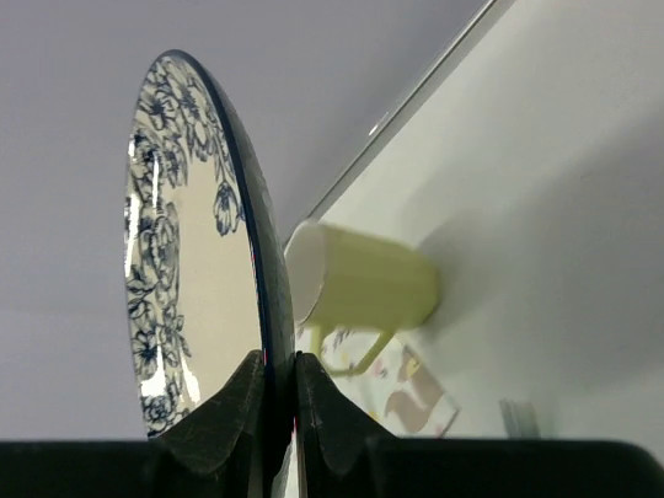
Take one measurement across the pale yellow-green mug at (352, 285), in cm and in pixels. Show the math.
True size ≈ 11.5 cm
Edges: (301, 224), (394, 334)
Size in the image = √((394 - 301)² + (334 - 224)²) = 144 px
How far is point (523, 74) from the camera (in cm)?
33.9
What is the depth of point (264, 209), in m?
0.139
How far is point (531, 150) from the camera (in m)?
0.321
